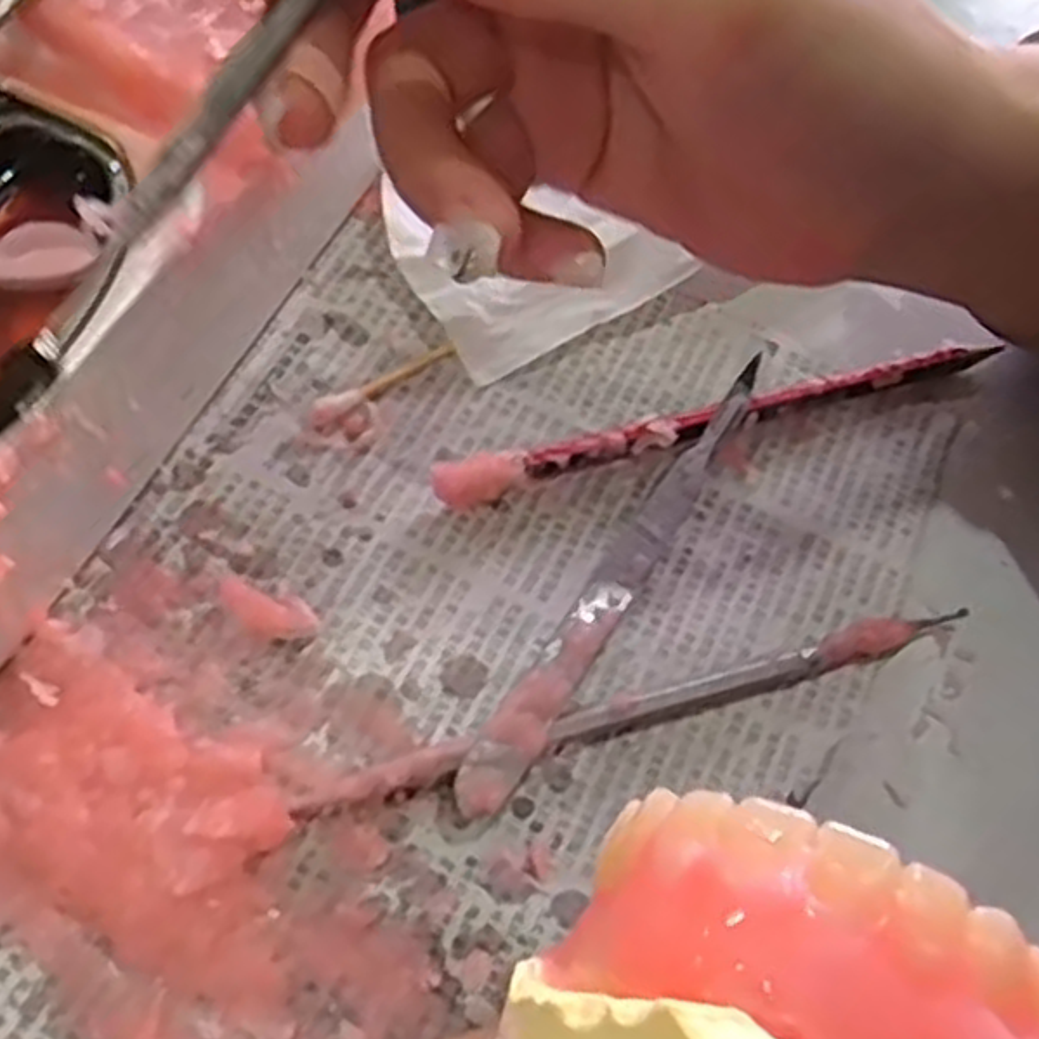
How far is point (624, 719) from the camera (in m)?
0.241
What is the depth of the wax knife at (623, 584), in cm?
25.6
